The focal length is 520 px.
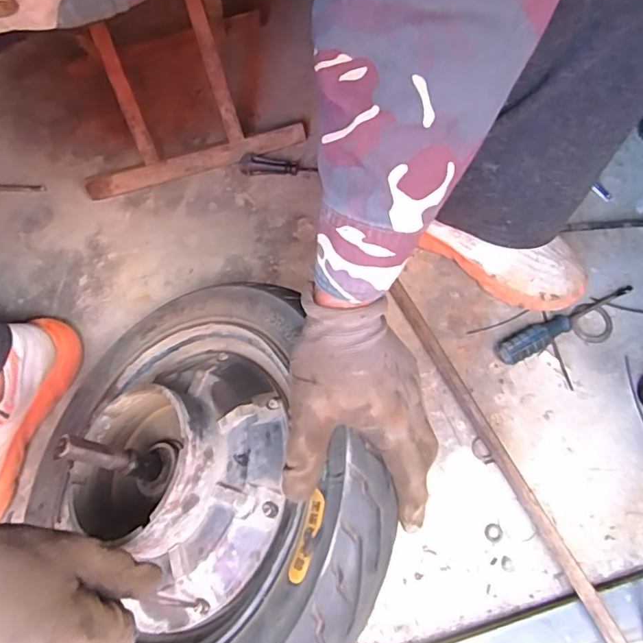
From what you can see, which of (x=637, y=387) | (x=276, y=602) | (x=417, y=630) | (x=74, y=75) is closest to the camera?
(x=276, y=602)

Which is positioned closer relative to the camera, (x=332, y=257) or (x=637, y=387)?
(x=332, y=257)

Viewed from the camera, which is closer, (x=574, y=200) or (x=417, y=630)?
(x=574, y=200)

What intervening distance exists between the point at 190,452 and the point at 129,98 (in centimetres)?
47.5

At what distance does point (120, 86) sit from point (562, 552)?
717 mm

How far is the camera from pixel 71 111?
75.6 centimetres

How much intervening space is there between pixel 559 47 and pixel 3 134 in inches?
29.82

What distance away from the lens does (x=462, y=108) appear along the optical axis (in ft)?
0.907

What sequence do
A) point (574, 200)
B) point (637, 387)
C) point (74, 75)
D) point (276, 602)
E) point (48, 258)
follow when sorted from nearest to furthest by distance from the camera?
1. point (276, 602)
2. point (574, 200)
3. point (637, 387)
4. point (48, 258)
5. point (74, 75)

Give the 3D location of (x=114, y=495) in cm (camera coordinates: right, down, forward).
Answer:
(-17.3, 14.4, 44.9)

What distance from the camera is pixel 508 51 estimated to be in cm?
26.1

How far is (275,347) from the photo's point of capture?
0.435 meters

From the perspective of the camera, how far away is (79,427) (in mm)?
520

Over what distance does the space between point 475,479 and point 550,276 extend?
9.52 inches

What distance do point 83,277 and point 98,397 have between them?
0.694 feet

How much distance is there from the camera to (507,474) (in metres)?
0.549

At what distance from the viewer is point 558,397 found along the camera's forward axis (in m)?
0.583

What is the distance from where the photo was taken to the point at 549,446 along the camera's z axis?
1.869 ft

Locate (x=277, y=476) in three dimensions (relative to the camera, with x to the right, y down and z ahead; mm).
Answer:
(-33, 115, 397)

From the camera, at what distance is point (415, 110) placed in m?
0.282

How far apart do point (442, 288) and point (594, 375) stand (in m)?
0.198

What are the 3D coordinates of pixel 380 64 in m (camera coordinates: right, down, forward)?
(0.034, -0.148, 0.286)
